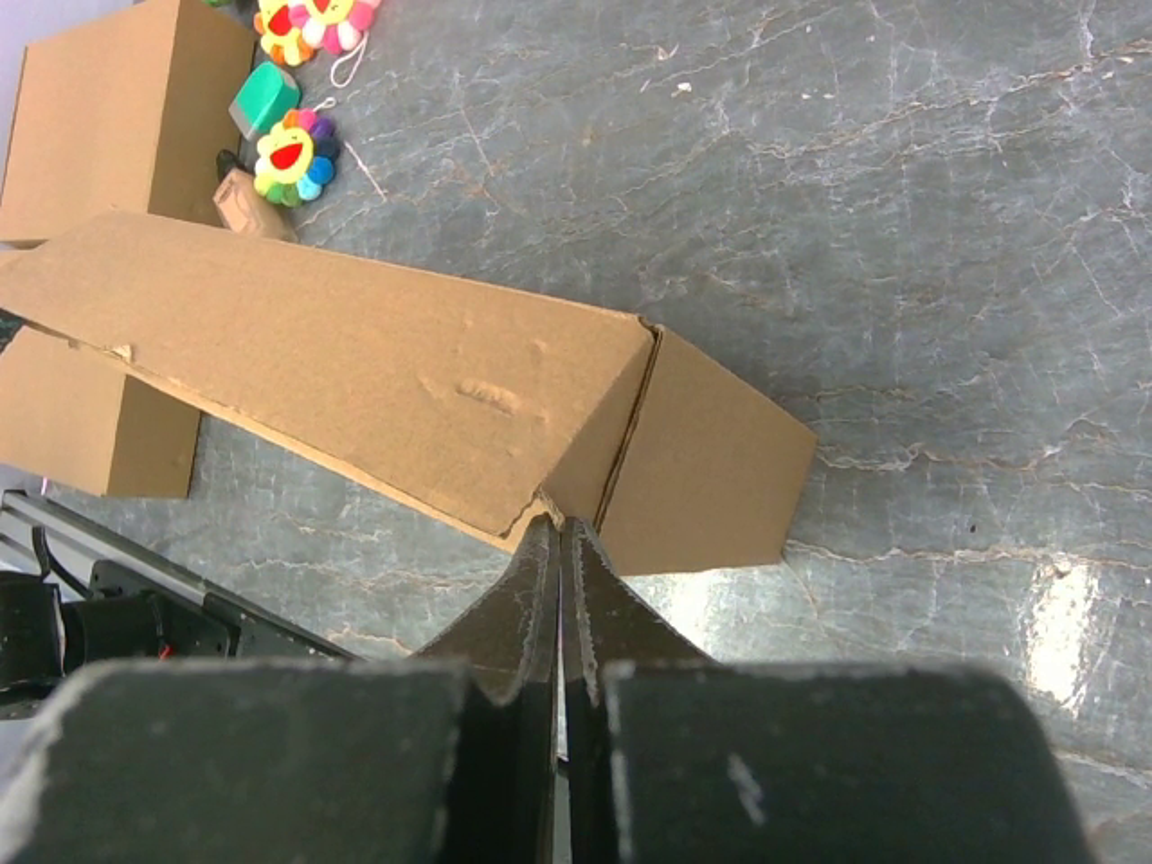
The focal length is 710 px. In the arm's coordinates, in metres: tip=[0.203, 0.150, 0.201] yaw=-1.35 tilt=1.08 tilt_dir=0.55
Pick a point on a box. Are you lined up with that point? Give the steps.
Box: at (490, 405)
Spot straight below the gripper: (645, 530)
Offset right in the picture ≈ -0.013 m
Offset up in the picture ≈ 0.026 m
Picture right, in the arm's axes = (cos(yaw), sin(yaw)) = (cos(-1.35), sin(-1.35)) = (0.219, -0.976)
Picture up, in the arm's axes = (-sin(yaw), cos(yaw)) = (0.976, 0.219)
Move = offset right × picture right + offset up × picture up = -0.013 × (0.219, -0.976) + 0.026 × (0.976, 0.219) = (0.023, 0.018) m
Goal = tip + move = (0.203, 0.150) + (0.023, 0.018) = (0.226, 0.168) m
Length of the move = √(0.023² + 0.018²) = 0.029 m
Lined up (within 0.02 m)? 0.029 ≥ 0.02, so no
